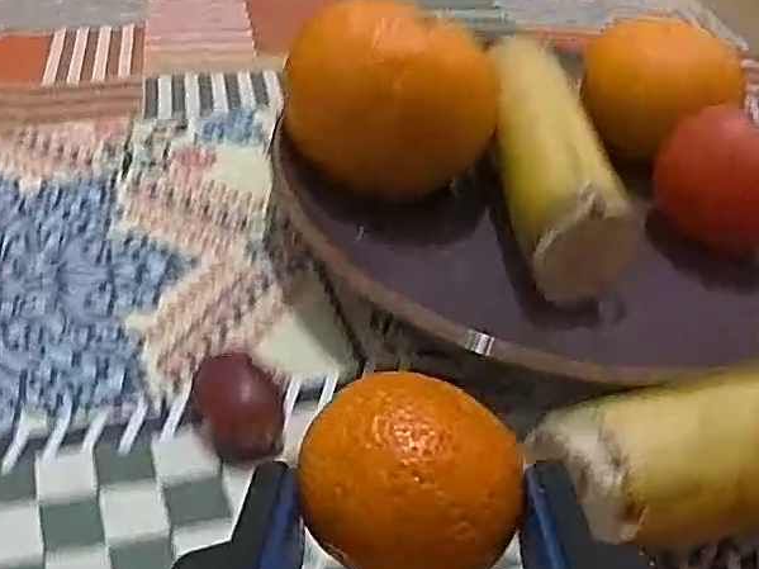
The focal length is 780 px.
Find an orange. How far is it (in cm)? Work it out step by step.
Pixel: (412, 482)
Opposite edges: (313, 419), (507, 548)
Size in pixels = sqrt((507 - 313)^2 + (548 - 419)^2) = 233 px
Physical size: about 3.5 cm
Distance from the camera = focal length * physical size / size in pixels = 780 * 3.5 / 233 = 11.7 cm
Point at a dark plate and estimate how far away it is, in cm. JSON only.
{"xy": [492, 283], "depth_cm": 22.5}
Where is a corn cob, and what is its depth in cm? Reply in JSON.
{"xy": [745, 447], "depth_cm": 15.9}
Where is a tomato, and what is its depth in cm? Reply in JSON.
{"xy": [726, 178], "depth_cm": 22.5}
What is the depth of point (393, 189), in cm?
23.5
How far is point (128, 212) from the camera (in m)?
0.24
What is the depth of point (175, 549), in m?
0.16
